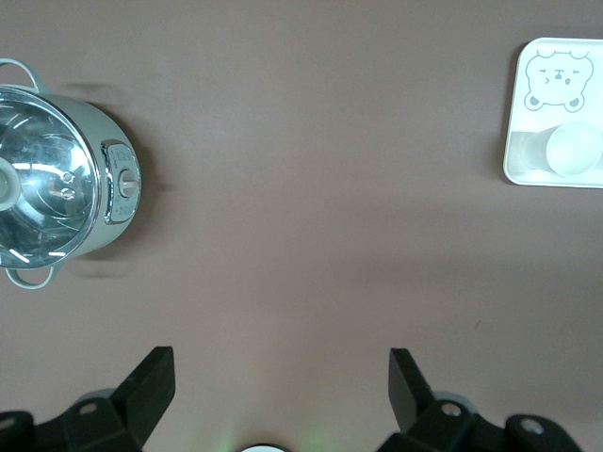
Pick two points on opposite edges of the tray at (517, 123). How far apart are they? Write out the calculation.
Real size ≈ 22.5 cm
Opposite edges: (553, 38), (553, 185)
Apparent size = 185 - 38 = 147 px
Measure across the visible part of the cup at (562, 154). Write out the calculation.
Real size ≈ 7.1 cm
Opposite edges: (562, 124), (562, 175)
Apparent size = 175 - 124 = 51 px
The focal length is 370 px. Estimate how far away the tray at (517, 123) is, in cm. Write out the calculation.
Distance = focal length × real size / apparent size = 370 × 22.5 / 147 = 56.6 cm
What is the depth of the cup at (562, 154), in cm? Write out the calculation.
Distance = focal length × real size / apparent size = 370 × 7.1 / 51 = 51.5 cm
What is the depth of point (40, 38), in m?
0.573
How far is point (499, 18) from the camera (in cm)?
55.3
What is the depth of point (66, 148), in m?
0.542
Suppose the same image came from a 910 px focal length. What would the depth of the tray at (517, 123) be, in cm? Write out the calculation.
Distance = focal length × real size / apparent size = 910 × 22.5 / 147 = 139.3 cm
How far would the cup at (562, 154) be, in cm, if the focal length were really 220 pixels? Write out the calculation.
Distance = focal length × real size / apparent size = 220 × 7.1 / 51 = 30.6 cm
